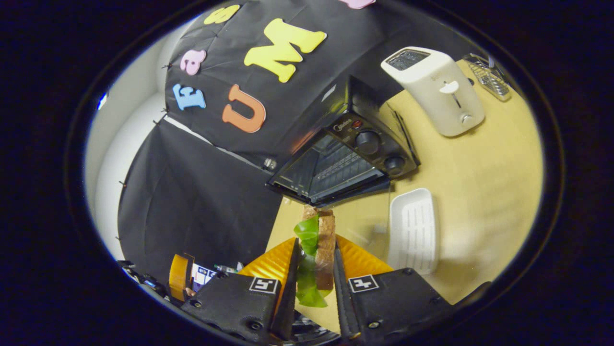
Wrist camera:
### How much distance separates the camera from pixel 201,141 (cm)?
109.3 centimetres.

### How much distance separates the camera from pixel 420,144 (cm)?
26.9 centimetres.

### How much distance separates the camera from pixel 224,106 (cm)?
77.0 centimetres.

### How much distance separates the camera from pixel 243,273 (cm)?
7.9 centimetres.

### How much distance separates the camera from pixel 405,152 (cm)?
21.3 centimetres.

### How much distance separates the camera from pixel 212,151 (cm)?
112.8 centimetres.

